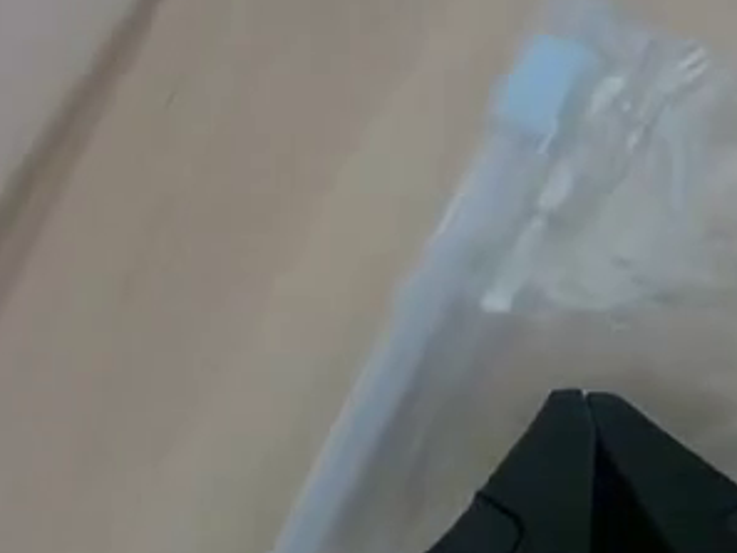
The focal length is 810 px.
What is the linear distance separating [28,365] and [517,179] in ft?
0.253

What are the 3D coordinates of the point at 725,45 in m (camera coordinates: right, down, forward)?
(0.051, -0.033, 0.109)

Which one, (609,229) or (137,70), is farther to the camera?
(137,70)

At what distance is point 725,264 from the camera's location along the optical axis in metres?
0.103

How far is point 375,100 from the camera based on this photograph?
4.81 inches

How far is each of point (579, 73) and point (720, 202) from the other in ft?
0.092

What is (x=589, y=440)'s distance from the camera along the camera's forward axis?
0.084 metres

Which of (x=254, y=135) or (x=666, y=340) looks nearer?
(x=666, y=340)

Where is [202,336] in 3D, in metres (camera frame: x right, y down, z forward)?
(-0.023, 0.009, 0.122)

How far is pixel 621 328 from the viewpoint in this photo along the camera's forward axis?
106 mm

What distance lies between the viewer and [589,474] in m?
0.076

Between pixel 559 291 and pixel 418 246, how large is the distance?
21 mm

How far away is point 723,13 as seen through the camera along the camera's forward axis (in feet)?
0.361

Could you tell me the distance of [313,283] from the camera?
11.9 cm

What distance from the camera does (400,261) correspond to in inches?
4.58

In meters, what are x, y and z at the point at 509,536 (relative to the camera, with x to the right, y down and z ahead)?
(0.011, 0.021, 0.064)

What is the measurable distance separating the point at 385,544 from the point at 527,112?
0.209 feet

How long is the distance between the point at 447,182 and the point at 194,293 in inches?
1.59

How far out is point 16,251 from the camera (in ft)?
0.437

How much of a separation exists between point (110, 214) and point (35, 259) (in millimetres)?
13
